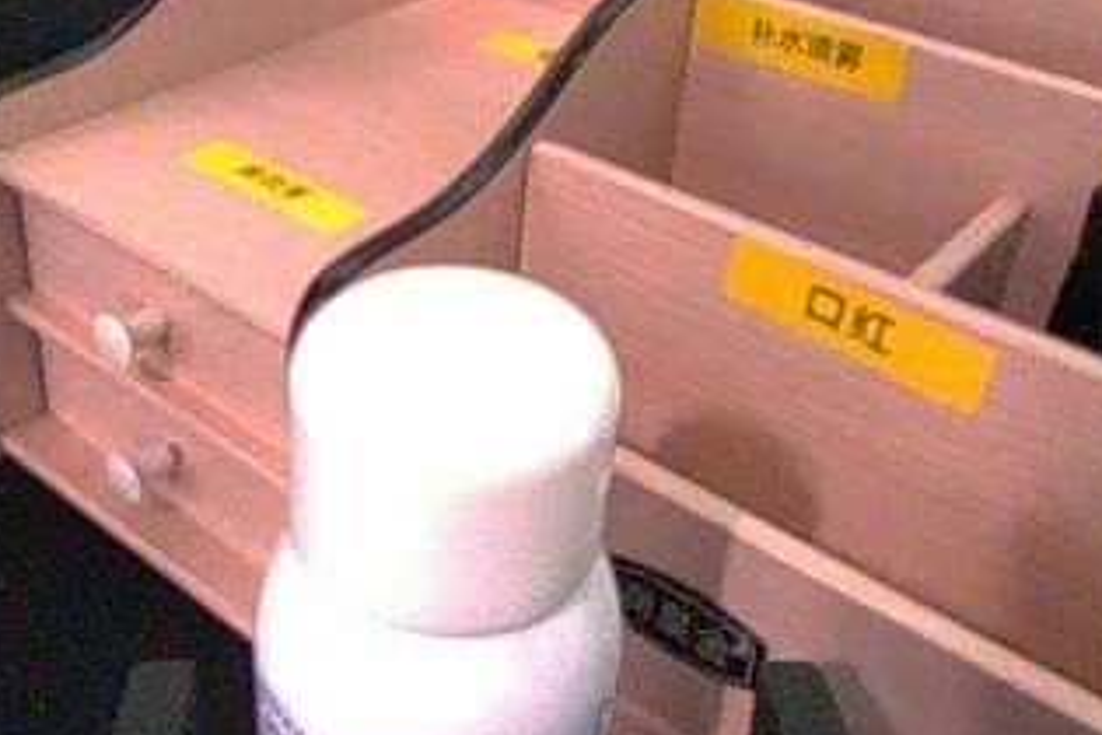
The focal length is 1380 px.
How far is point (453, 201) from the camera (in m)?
0.271
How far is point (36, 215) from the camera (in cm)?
32.1
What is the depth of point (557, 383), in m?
0.143
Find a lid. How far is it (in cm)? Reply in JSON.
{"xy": [456, 393], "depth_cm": 14.1}
